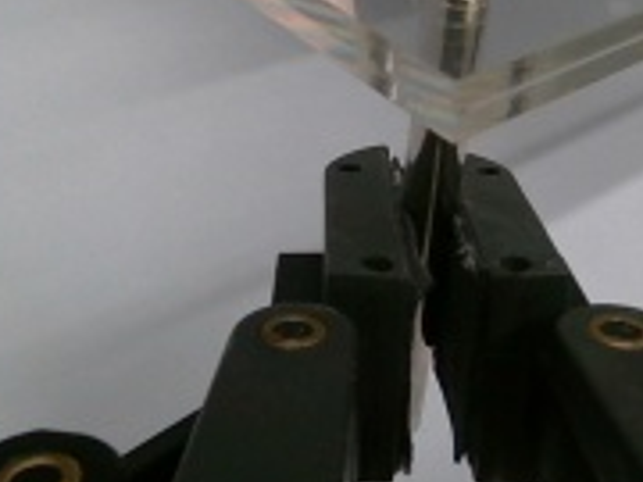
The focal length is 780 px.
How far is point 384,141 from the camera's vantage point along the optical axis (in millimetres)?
194

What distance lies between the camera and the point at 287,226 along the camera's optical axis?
0.17 meters

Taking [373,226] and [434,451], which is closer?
[373,226]

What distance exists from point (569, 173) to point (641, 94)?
0.05m

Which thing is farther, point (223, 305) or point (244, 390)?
point (223, 305)

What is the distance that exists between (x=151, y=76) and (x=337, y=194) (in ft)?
0.36

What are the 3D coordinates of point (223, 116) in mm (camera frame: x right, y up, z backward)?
(-23, 30, -186)

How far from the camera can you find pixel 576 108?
0.712 ft

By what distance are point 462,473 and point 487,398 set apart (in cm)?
7.5

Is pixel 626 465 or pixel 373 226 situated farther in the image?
pixel 373 226

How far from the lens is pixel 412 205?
93mm

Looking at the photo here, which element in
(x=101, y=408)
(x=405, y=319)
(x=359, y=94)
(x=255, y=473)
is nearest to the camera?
(x=255, y=473)

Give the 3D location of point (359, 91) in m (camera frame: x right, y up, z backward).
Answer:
(0.010, 0.039, -0.202)

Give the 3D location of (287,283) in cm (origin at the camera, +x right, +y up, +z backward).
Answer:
(-0.4, -0.5, -8.9)

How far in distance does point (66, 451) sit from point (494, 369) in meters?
0.04

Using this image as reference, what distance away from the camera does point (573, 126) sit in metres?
0.21

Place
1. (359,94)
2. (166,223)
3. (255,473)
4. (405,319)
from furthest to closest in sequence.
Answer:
(359,94) → (166,223) → (405,319) → (255,473)

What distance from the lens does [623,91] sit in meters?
0.23

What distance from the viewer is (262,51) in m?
0.20

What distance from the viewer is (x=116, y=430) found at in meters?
0.14

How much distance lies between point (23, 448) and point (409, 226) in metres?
0.05

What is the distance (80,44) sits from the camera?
0.19 m
